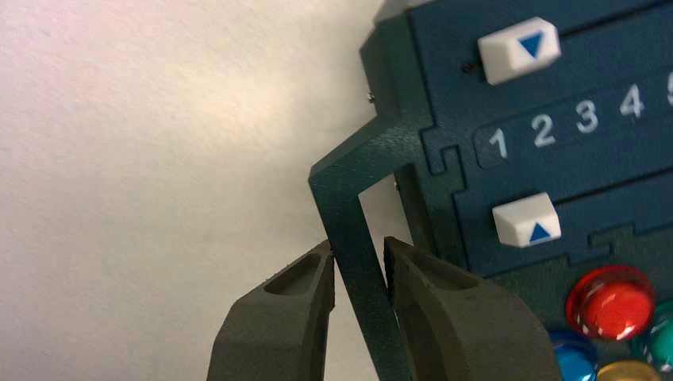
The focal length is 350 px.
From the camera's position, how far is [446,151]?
0.12 metres

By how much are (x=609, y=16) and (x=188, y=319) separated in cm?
26.8

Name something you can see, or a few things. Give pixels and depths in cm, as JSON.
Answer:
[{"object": "dark handle", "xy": [347, 229], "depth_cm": 12.5}]

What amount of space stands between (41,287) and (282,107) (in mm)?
204

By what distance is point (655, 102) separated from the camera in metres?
0.11

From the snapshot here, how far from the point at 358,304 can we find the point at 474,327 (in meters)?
0.06

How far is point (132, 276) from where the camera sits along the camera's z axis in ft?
0.74

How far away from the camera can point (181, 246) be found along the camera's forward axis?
220mm

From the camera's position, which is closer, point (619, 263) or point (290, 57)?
point (619, 263)

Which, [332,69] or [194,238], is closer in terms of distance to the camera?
[332,69]

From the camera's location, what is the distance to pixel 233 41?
0.18 meters

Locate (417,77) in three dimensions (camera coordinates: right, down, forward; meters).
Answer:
(0.027, -0.038, 0.113)

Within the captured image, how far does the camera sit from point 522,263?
0.13 meters

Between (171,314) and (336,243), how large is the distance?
170 millimetres

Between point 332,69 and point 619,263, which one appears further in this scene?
point 332,69

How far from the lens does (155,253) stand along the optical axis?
0.725 feet

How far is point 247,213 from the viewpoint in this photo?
21.3cm

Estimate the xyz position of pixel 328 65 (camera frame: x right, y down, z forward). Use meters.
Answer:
(-0.004, -0.070, 0.189)
